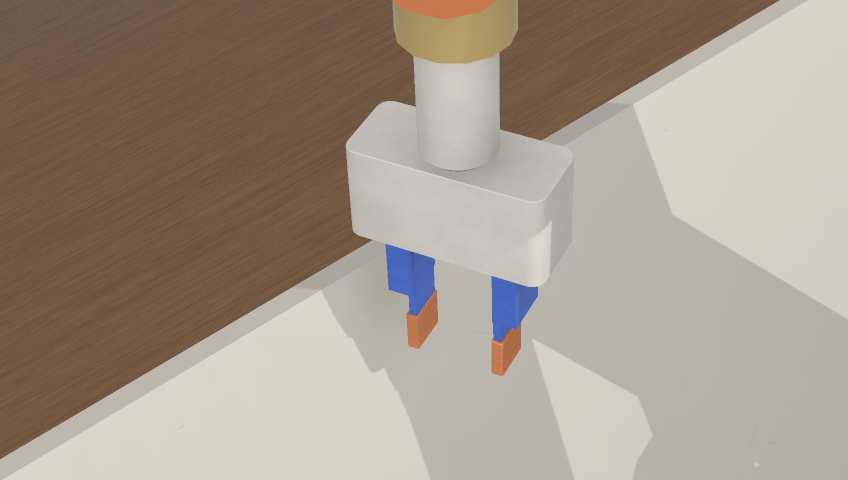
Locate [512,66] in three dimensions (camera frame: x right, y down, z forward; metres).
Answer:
(0.175, -0.343, 3.391)

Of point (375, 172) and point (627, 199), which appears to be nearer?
point (375, 172)

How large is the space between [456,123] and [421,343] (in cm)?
18.1

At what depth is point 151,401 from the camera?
0.938 m

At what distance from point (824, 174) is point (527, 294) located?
0.369 meters

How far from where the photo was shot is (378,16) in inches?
151.38

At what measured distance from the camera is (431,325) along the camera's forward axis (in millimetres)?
1010

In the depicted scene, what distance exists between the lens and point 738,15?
3.325m

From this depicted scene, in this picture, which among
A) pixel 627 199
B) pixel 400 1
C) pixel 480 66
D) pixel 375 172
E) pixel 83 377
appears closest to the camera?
pixel 400 1

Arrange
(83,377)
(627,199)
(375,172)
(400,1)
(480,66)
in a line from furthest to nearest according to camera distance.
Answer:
(83,377) → (627,199) → (375,172) → (480,66) → (400,1)

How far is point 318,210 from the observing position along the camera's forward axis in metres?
3.041

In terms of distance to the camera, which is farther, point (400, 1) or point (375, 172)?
point (375, 172)

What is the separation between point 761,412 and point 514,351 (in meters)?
0.331

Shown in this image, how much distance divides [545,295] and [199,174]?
7.510ft

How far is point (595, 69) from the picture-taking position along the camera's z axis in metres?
3.273

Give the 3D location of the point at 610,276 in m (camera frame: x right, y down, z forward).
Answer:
(0.122, 0.024, 1.126)

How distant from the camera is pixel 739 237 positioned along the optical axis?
1192 mm

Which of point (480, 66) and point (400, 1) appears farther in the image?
point (480, 66)

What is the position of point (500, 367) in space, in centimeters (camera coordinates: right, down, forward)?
(4.4, 7.3, 97.8)

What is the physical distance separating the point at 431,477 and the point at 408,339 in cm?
11.7

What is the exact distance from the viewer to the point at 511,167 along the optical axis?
89.4cm

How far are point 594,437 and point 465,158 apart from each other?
0.334 metres

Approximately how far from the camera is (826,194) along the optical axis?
4.056ft
